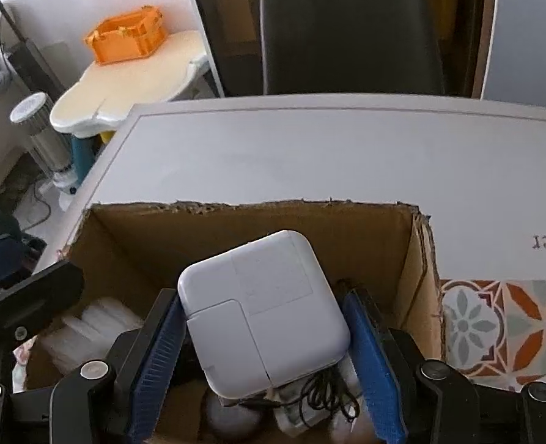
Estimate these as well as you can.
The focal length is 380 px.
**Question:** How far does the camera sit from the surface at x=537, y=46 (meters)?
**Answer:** The surface at x=537, y=46 sits about 0.723 meters away.

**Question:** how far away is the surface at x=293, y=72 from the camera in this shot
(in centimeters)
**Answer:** 77.8 centimeters, roughly.

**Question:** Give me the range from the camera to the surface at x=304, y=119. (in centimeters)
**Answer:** It's 51.1 centimeters away.

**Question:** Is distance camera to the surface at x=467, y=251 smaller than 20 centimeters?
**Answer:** no

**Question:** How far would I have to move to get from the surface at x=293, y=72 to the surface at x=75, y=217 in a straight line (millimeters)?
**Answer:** Somewhere around 547 millimeters.

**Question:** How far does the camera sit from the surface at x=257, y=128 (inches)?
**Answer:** That's 20.3 inches.

